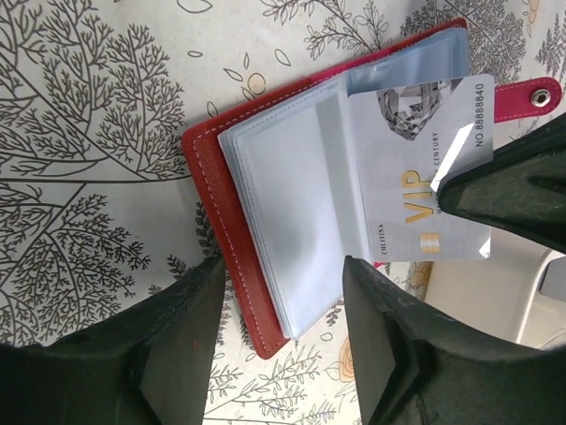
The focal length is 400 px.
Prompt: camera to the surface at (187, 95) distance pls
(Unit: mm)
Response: 128 millimetres.

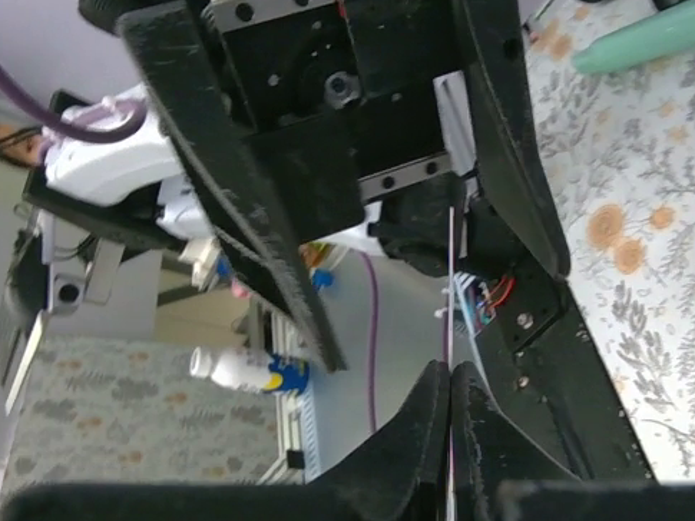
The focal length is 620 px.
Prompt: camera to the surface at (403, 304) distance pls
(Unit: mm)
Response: 753 millimetres.

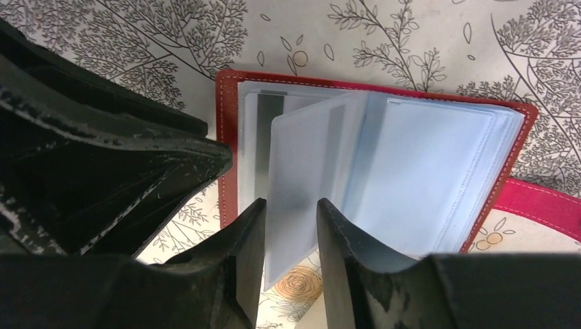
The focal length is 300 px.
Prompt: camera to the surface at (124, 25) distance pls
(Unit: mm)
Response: 143 millimetres.

